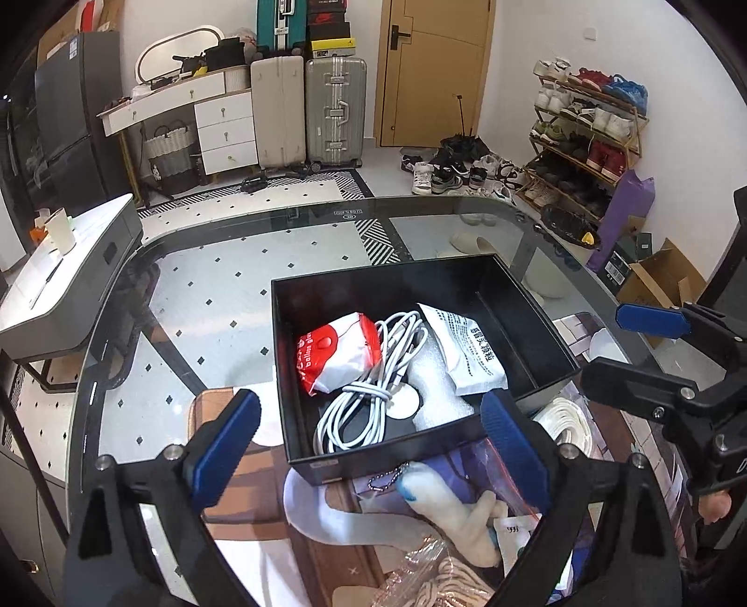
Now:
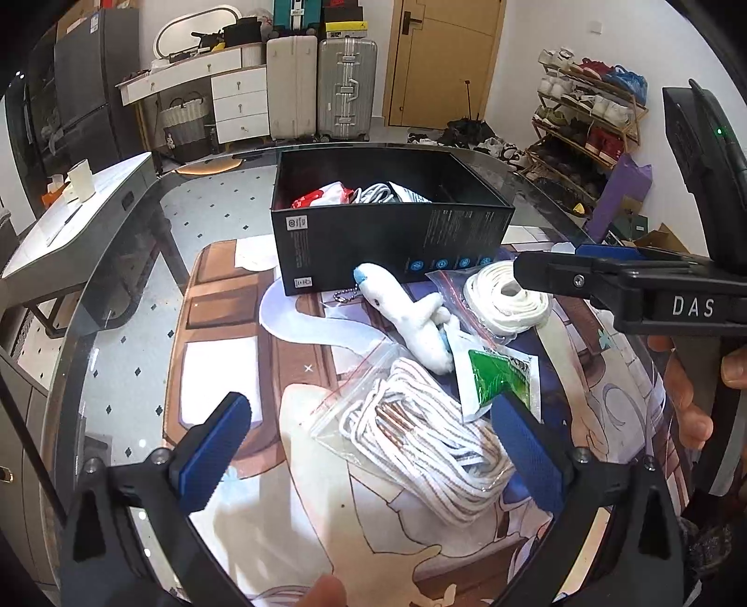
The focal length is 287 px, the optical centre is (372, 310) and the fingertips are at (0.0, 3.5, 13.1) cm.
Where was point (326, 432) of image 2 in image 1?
out of view
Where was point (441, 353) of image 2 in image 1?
[491, 555]
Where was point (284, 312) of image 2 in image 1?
[313, 507]
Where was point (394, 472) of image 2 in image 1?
out of view
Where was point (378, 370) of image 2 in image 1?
[427, 571]
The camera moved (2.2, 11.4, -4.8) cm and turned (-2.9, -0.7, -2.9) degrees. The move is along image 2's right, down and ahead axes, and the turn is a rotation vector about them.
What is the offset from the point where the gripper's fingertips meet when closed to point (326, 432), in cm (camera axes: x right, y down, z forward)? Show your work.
In image 1: out of view, so can't triangulate
Depth ≈ 14.8 cm
Right of the camera ≈ -2.5 cm
Down from the camera ≈ 6.8 cm
Offset = (right, down, depth) − fingertips = (-2.5, 6.8, 14.8) − (0.0, 3.5, 13.1) = (-2.5, 3.3, 1.7) cm
Between the fingers? no
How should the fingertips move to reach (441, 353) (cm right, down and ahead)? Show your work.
In image 1: (491, 555)
Lens distortion: too large to triangulate
Depth ≈ 16.0 cm
Right of the camera ≈ 4.0 cm
Down from the camera ≈ 2.5 cm
Offset = (right, down, depth) − fingertips = (4.0, 2.5, 16.0) − (0.0, 3.5, 13.1) = (4.0, -1.0, 2.9) cm
Between the fingers? no
